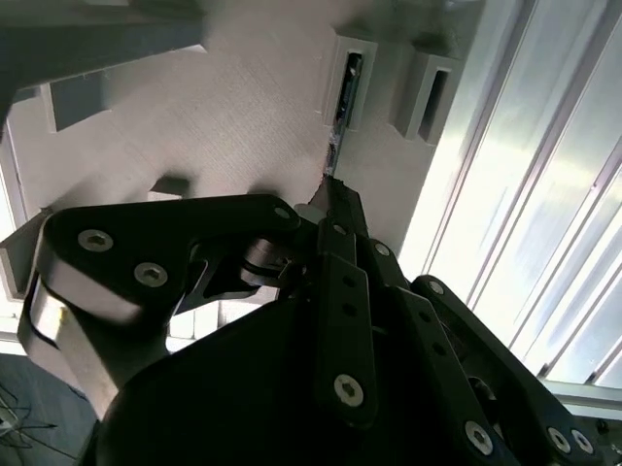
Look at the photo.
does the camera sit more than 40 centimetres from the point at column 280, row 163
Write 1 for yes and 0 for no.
0

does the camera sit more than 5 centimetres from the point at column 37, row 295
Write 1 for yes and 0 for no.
1

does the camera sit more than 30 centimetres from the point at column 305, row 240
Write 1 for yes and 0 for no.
0

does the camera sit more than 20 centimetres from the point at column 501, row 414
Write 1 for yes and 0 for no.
0

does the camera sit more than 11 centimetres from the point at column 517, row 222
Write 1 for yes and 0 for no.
1

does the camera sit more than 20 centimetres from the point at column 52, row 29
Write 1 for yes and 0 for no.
0

